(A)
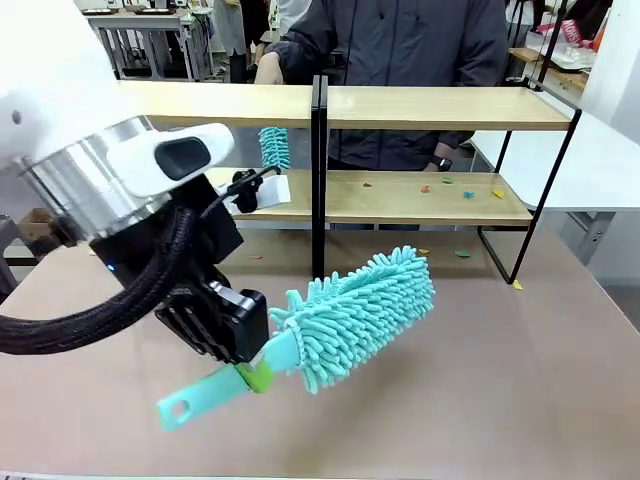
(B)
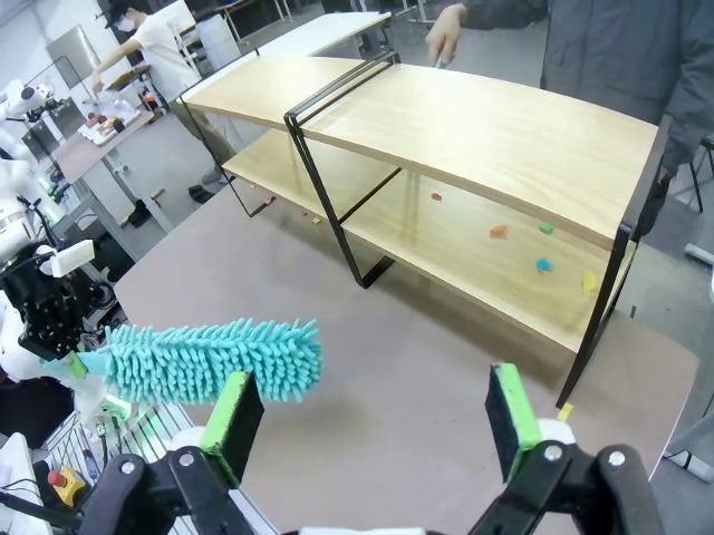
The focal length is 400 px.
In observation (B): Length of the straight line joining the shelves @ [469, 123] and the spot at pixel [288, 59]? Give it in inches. approx. 18.0 in
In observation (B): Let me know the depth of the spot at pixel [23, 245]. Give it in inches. approx. 14.0 in
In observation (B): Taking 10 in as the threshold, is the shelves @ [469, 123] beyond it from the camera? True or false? true
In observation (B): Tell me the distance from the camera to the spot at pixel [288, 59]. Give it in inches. approx. 27.0 in
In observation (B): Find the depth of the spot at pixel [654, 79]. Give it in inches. approx. 18.9 in
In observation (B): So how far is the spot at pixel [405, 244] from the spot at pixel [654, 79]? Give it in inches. approx. 20.3 in
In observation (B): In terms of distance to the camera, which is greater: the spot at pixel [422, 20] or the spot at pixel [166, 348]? the spot at pixel [422, 20]
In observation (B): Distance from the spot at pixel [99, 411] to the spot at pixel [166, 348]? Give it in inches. approx. 22.8 in
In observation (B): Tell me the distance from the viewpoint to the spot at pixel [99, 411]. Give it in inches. approx. 31.1 in
